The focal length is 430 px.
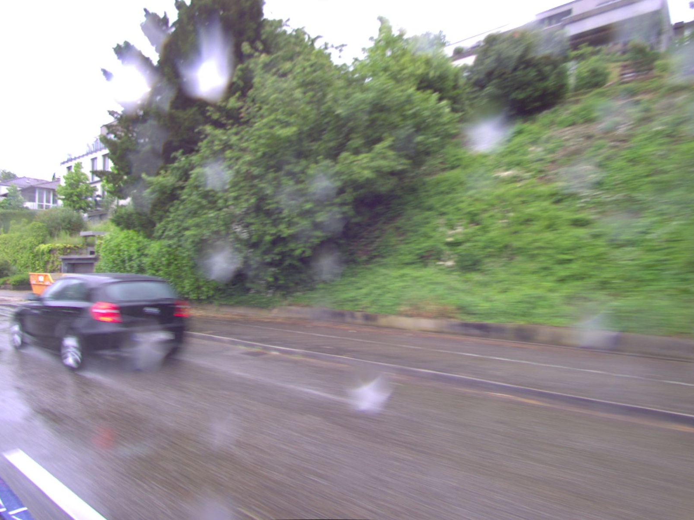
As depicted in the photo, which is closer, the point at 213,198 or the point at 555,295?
the point at 555,295

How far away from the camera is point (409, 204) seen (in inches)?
626

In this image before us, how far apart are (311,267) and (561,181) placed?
7.98m

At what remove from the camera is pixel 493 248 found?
1217 centimetres

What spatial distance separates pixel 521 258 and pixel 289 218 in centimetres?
605

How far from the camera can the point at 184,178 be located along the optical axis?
15054 mm

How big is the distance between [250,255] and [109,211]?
30.1m

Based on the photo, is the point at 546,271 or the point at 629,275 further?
the point at 546,271

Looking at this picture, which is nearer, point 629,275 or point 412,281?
point 629,275

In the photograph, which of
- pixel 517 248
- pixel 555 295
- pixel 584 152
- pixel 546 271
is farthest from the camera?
pixel 584 152

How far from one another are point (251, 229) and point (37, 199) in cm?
6004

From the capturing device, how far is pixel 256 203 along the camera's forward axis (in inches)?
446

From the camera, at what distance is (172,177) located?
15.2 meters

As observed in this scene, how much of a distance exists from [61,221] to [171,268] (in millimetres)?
23269

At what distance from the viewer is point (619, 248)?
416 inches

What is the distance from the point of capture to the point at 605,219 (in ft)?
37.8

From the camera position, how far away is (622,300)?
886cm

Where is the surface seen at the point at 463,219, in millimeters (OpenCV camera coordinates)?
(3592, -1207, 13657)

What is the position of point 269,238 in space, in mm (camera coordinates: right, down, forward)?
(-2078, -565, 11412)

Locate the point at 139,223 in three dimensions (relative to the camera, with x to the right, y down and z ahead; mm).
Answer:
(-7849, -1348, 15989)

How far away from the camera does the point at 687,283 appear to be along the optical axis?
8600 millimetres

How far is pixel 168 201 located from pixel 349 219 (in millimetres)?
7887

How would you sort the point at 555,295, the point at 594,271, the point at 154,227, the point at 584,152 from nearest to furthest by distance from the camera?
1. the point at 555,295
2. the point at 594,271
3. the point at 584,152
4. the point at 154,227
